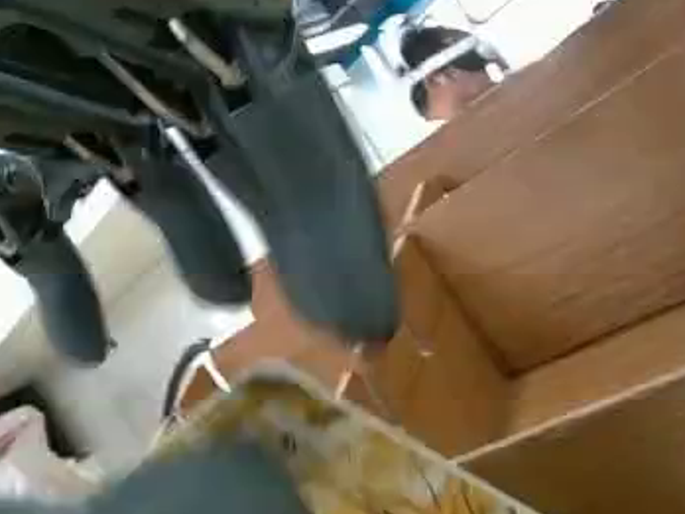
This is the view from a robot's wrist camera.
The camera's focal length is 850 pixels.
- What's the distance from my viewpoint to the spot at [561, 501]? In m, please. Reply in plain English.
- The distance between the lens and the spot at [561, 501] is 0.13 meters.
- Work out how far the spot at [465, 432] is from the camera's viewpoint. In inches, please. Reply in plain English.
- From where the picture was taken, the spot at [465, 432] is about 8 inches away.
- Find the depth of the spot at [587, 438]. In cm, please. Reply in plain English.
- The distance between the lens and the spot at [587, 438] is 13 centimeters.
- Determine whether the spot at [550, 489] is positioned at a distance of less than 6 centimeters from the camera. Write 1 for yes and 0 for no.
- 0
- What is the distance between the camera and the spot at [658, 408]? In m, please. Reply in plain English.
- Looking through the camera, the spot at [658, 408] is about 0.12 meters away.
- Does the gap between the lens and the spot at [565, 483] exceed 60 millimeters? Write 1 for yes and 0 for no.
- 1
